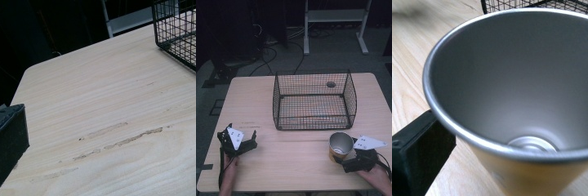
the cup seen at (542,82) camera distance	11 cm
the cup seen at (542,82) to the spot at (522,57) dist	2 cm
depth difference (the spot at (415,82) farther than the spot at (546,23))	15 cm
distance from camera to the spot at (576,73)	10 cm
the spot at (580,114) distance from viewpoint	10 cm
depth reading for the spot at (474,13)	37 cm
the spot at (522,57) depth from viewpoint	11 cm
the spot at (440,21) to the spot at (576,73) dist	32 cm
